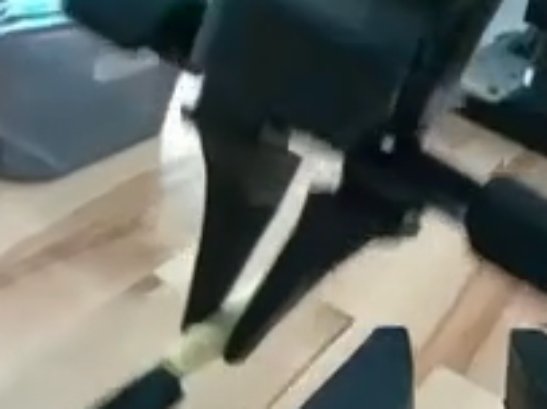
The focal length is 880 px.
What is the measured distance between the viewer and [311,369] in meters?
0.376

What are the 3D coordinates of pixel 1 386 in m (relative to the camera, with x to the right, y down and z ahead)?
(-0.099, 0.067, 0.334)

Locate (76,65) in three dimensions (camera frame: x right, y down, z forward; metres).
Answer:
(-0.092, -0.066, 0.433)

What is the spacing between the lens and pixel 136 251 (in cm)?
42.2

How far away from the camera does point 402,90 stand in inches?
8.27

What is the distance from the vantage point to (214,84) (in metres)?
0.228

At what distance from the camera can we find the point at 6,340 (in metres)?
0.355

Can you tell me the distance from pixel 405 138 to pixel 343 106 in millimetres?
54

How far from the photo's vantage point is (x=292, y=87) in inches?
8.58

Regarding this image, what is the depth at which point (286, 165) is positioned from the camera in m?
0.289

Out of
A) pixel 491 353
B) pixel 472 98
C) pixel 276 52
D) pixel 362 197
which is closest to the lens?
pixel 276 52

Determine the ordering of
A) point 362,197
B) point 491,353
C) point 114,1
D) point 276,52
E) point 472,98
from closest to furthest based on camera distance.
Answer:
1. point 276,52
2. point 362,197
3. point 114,1
4. point 491,353
5. point 472,98

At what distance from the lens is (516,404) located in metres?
0.095

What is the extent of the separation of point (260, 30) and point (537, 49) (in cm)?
45.6

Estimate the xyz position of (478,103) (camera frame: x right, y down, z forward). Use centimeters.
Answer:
(15.4, -7.6, 64.1)

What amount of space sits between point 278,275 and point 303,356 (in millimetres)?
110

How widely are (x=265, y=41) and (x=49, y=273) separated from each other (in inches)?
8.42

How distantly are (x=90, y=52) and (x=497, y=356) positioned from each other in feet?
0.806

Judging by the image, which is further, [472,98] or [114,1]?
[472,98]

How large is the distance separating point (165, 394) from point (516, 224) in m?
0.122

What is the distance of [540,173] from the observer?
0.598 m

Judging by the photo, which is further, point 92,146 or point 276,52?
point 92,146
